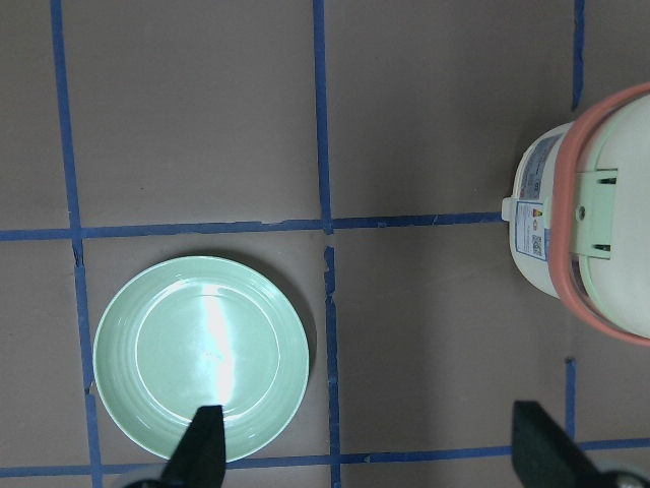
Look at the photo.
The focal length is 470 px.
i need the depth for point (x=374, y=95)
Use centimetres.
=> Approx. 44.1 cm.
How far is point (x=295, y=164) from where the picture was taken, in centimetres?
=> Approx. 44.7 cm.
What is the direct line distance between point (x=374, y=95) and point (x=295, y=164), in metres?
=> Approx. 0.099 m.
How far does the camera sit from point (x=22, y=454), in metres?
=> Approx. 0.470 m.
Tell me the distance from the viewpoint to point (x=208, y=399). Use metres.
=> Approx. 0.463 m.
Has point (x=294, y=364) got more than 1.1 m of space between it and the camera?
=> No.
